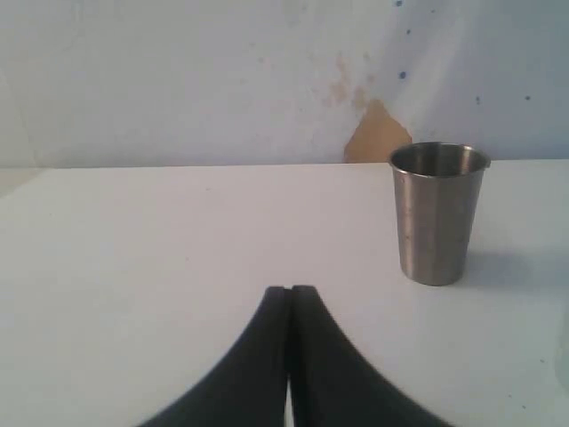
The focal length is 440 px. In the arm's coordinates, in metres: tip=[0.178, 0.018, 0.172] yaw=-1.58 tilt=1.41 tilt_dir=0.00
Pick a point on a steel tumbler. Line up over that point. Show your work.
Steel tumbler: pixel (437, 213)
Where the gripper would land: below the picture
Error right in the picture ≈ 0.128 m
Error up in the picture ≈ 0.240 m
Picture right, in the arm's axes = (cos(yaw), sin(yaw)) = (cos(-1.58), sin(-1.58)) = (-0.009, -1.000)
Picture up, in the arm's axes = (-sin(yaw), cos(yaw)) = (1.000, -0.009)
Move = error right × picture right + error up × picture up = 0.128 × (-0.009, -1.000) + 0.240 × (1.000, -0.009) = (0.239, -0.130) m
Target = tip + move = (0.178, 0.018) + (0.239, -0.130) = (0.417, -0.112) m
Length of the move = √(0.239² + (-0.130)²) = 0.272 m
Already lined up (within 0.02 m)? 0.272 ≥ 0.02, so no
